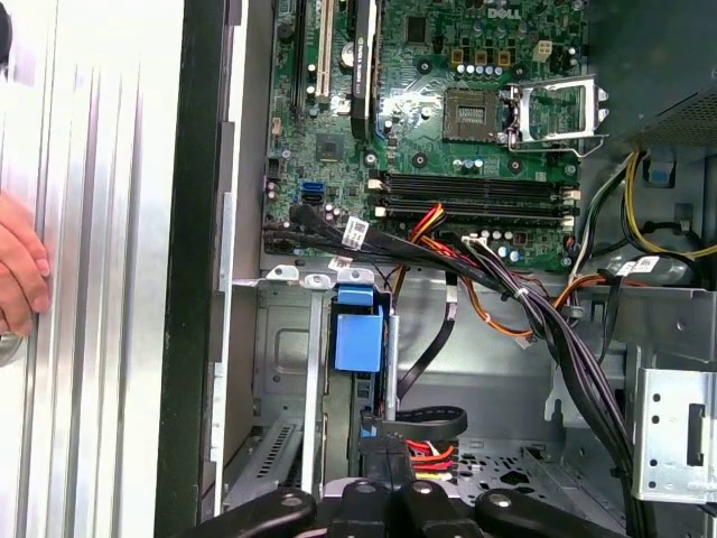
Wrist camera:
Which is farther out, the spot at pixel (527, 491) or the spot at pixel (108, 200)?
the spot at pixel (108, 200)
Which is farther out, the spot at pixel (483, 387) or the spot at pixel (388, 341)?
the spot at pixel (483, 387)
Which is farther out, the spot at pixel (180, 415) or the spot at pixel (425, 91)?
the spot at pixel (425, 91)
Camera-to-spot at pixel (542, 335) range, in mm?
283 millimetres
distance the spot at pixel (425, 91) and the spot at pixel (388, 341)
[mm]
221 millimetres
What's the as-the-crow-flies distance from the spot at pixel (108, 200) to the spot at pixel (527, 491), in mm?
390 millimetres
